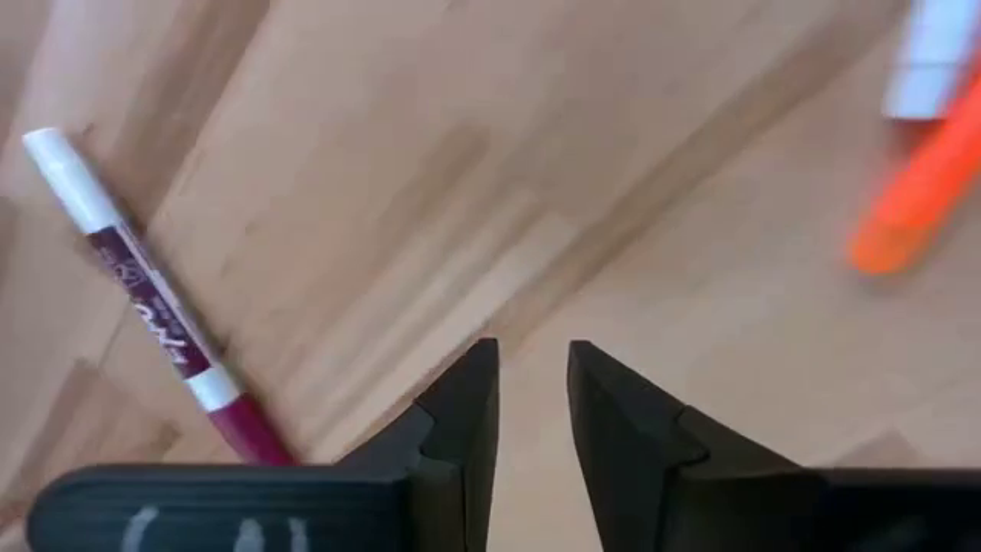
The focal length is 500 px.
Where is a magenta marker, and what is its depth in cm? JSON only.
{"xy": [239, 420], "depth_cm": 16.3}
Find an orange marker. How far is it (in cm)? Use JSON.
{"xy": [925, 192], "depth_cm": 10.0}
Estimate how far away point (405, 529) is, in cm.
3.5
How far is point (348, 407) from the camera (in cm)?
16.2
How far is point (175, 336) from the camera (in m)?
0.154
